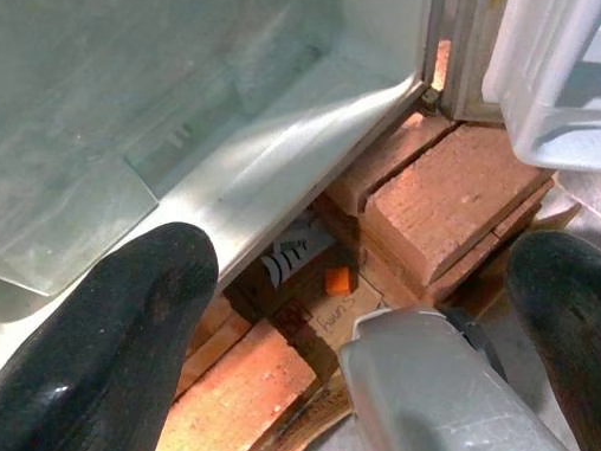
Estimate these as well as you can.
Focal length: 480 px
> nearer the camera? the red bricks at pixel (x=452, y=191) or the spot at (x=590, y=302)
From the camera's viewpoint, the closer of the red bricks at pixel (x=452, y=191) and the spot at (x=590, y=302) is the spot at (x=590, y=302).
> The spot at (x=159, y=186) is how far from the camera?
Seen from the camera, the spot at (x=159, y=186) lies at a depth of 42.6 cm.
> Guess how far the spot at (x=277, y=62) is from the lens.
The estimated depth of the spot at (x=277, y=62) from the camera is 44.3 cm.
